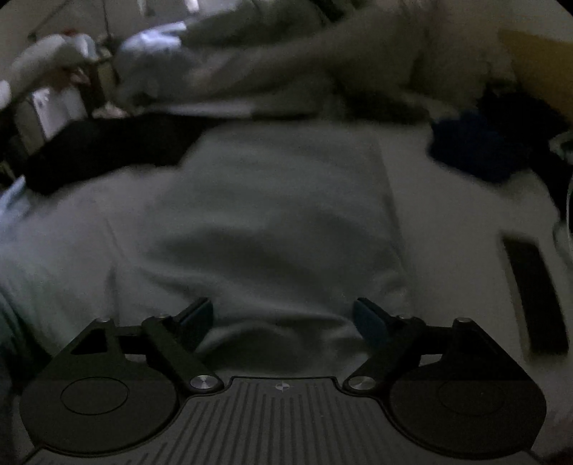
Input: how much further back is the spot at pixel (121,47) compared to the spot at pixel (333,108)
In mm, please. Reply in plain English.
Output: The difference in camera distance, the spot at pixel (121,47) minus the spot at pixel (333,108), is 342 millimetres.
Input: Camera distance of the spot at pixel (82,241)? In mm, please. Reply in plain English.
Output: In camera coordinates, the spot at pixel (82,241) has a depth of 284 millimetres.
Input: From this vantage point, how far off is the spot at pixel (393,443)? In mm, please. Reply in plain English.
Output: From the viewpoint of this photo, the spot at pixel (393,443) is 38 millimetres away.
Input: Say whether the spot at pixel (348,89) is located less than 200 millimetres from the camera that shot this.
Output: Nope.
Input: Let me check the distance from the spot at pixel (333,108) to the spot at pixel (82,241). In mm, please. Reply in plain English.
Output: From the spot at pixel (333,108) to the spot at pixel (82,241) it is 453 millimetres.
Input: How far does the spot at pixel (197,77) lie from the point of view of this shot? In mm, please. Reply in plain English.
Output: The camera sees the spot at pixel (197,77) at a depth of 661 millimetres.
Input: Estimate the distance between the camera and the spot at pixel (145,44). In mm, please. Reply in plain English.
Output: The camera sees the spot at pixel (145,44) at a depth of 713 millimetres.
